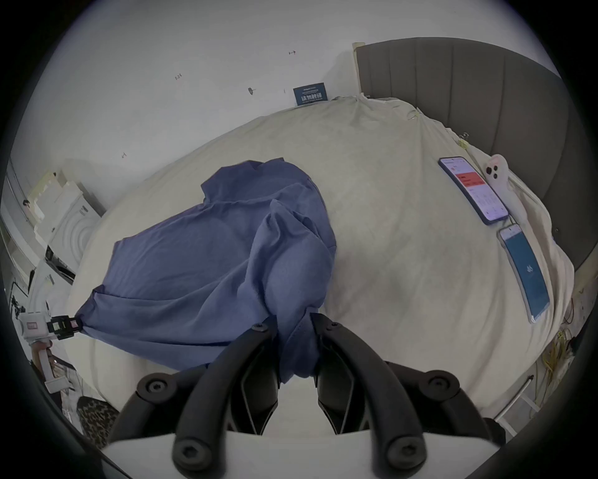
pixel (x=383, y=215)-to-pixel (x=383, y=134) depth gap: 4.9 inches
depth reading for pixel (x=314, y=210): 9.6 inches
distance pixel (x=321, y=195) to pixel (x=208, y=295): 8.8 inches
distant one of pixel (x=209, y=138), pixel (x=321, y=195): pixel (x=209, y=138)
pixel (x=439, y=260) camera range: 6.9 inches
